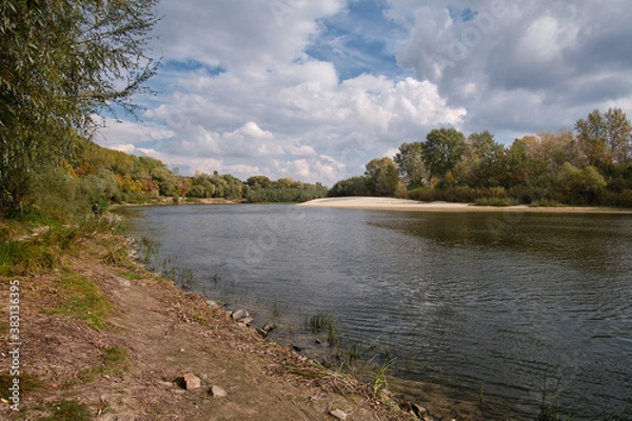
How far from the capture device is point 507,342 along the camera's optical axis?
865 cm

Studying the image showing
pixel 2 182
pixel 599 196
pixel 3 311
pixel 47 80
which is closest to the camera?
pixel 3 311

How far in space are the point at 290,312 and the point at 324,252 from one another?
36.4ft

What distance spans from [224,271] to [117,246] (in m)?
6.46

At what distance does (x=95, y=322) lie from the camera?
5.88 meters

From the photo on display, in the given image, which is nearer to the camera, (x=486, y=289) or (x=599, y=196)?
(x=486, y=289)

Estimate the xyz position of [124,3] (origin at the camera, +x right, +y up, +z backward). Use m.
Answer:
(-4.62, 5.00, -8.99)

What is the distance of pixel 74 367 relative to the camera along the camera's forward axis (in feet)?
14.7

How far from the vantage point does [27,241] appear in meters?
9.27

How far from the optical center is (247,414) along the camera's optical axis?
14.1 feet

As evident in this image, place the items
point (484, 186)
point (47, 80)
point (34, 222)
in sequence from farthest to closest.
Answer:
point (484, 186) > point (34, 222) > point (47, 80)

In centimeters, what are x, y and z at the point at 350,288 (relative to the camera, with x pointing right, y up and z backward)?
(124, -285, -1352)

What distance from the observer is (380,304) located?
11.6 meters

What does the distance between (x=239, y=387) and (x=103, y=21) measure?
30.8ft

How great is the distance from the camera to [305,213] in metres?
69.4

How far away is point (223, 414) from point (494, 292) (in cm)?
1130

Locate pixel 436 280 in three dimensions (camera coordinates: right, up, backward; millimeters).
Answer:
(4763, -2766, -14695)

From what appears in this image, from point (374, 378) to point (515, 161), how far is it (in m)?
71.5

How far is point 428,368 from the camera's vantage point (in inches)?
289

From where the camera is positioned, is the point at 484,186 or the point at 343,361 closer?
the point at 343,361

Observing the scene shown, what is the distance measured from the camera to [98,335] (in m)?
5.55

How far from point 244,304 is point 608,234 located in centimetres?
2828

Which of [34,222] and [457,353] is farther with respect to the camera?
[34,222]
